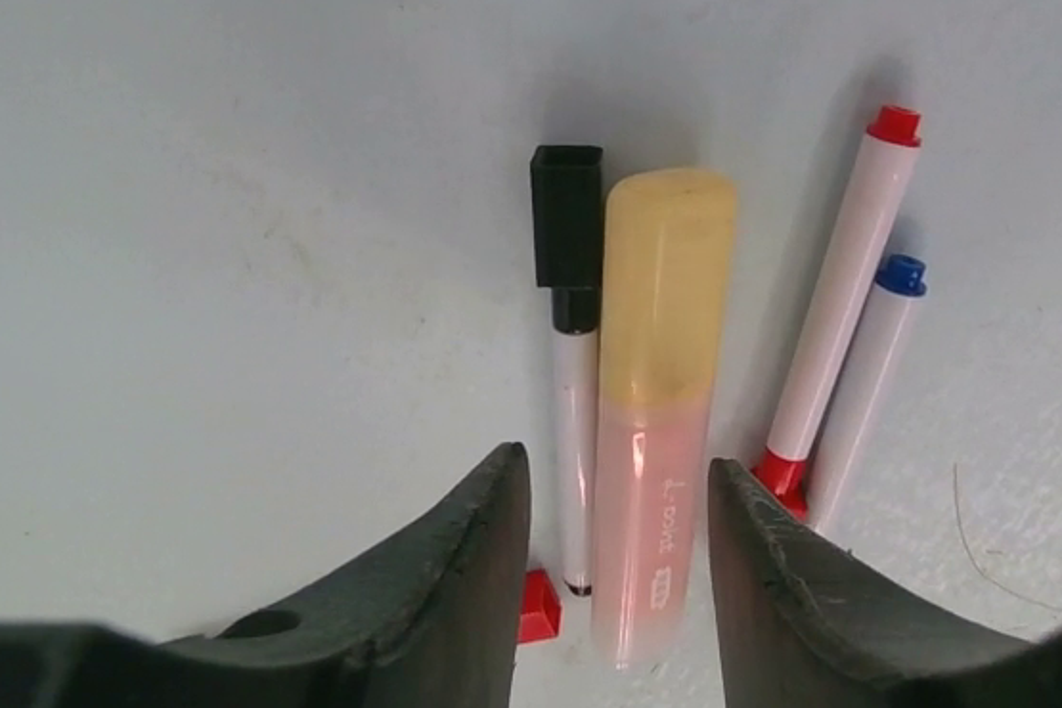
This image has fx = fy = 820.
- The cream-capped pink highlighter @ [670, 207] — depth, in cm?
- about 13.4 cm
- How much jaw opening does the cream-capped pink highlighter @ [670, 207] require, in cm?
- about 2.1 cm
